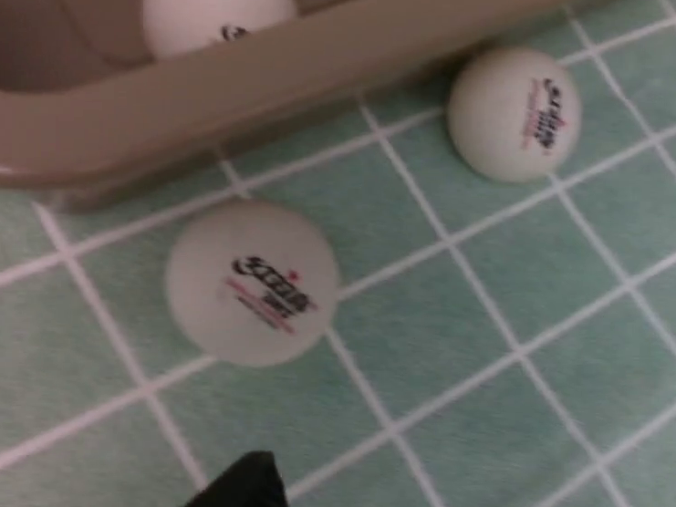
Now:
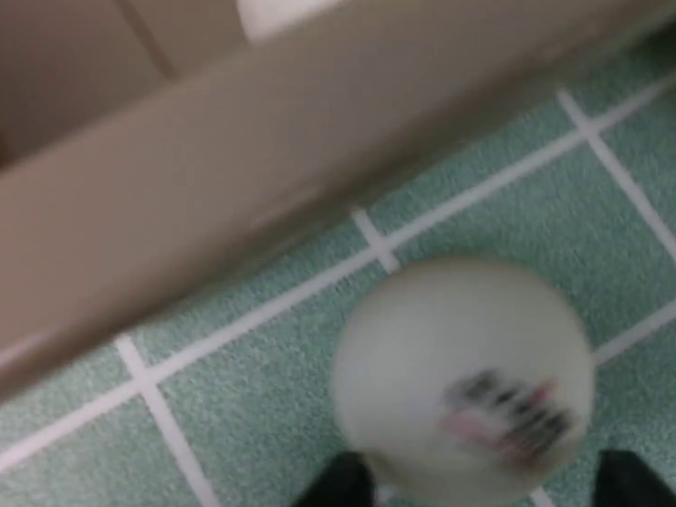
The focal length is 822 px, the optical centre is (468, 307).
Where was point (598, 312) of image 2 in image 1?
[383, 246]
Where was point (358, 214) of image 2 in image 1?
[224, 163]
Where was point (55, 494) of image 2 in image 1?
out of view
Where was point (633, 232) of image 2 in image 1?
[407, 201]
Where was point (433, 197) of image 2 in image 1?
[279, 161]
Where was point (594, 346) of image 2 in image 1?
[380, 266]
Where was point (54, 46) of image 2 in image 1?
out of view
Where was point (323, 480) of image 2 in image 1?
on the gripper
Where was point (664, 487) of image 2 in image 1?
on the gripper
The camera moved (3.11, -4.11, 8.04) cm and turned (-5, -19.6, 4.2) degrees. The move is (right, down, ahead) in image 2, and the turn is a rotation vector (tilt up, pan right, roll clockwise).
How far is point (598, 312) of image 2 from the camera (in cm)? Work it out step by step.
Match in image 1: (383, 246)
Lens distortion: small
With the camera's turn undone = (383, 246) rotated by (5, 19.6, -4.2) degrees = (662, 166)
Shift in y = 166 - 312 = -146 px
Pixels from centre = 166 - 307 = -141 px
Depth = (focal length × move down - pixels from centre × move ahead) / shift = (822 × (-4.11) - (-141) × 8.04) / (-146) = (-3378.42 - (-1133.64)) / (-146) = -2244.78 / (-146) = 15.4 cm
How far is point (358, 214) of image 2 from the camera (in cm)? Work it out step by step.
Match in image 1: (224, 163)
Lens distortion: small
With the camera's turn undone = (224, 163) rotated by (5, 19.6, -4.2) degrees = (498, 103)
Shift in x = 498 - 358 = 140 px
Pixels from centre = 498 - 468 = 30 px
Depth = (focal length × move right - pixels from centre × move ahead) / shift = (822 × 3.11 - 30 × 8.04) / 140 = (2556.42 - 241.2) / 140 = 2315.22 / 140 = 16.5 cm
